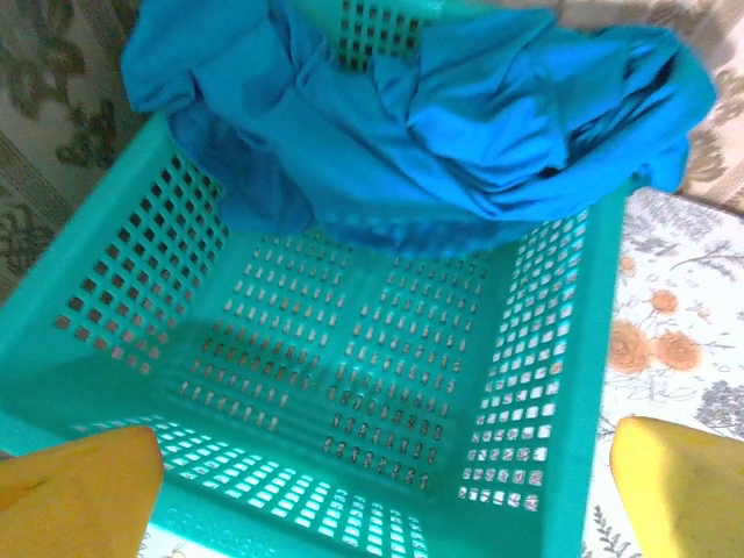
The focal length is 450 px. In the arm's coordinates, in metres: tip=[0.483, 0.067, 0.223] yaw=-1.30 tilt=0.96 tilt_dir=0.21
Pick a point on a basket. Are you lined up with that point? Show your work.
Basket: pixel (106, 302)
Spot straight below the gripper: (358, 496)
Offset right in the image ≈ -0.139 m
Offset up in the image ≈ 0.091 m
Image right, in the arm's axes = (cos(yaw), sin(yaw)) = (cos(-1.30), sin(-1.30)) = (0.267, -0.964)
Image up, in the arm's axes = (-sin(yaw), cos(yaw)) = (0.964, 0.267)
Move = offset right · image right + offset up · image up = -0.139 · (0.267, -0.964) + 0.091 · (0.964, 0.267) = (0.051, 0.158) m
New position = tip + move = (0.483, 0.067) + (0.051, 0.158) = (0.534, 0.225) m
Length of the move = √(0.051² + 0.158²) = 0.166 m
Lined up (within 0.02 m)? 0.166 ≥ 0.02, so no
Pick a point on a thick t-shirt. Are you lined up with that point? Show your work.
Thick t-shirt: pixel (442, 140)
Spot straight below the gripper: (358, 496)
Offset right in the image ≈ 0.041 m
Offset up in the image ≈ 0.173 m
Image right, in the arm's axes = (cos(yaw), sin(yaw)) = (cos(-1.30), sin(-1.30)) = (0.267, -0.964)
Image up, in the arm's axes = (-sin(yaw), cos(yaw)) = (0.964, 0.267)
Move = offset right · image right + offset up · image up = 0.041 · (0.267, -0.964) + 0.173 · (0.964, 0.267) = (0.178, 0.007) m
New position = tip + move = (0.483, 0.067) + (0.178, 0.007) = (0.661, 0.074) m
Length of the move = √(0.178² + 0.007²) = 0.178 m
Lined up (within 0.02 m)? 0.178 ≥ 0.02, so no
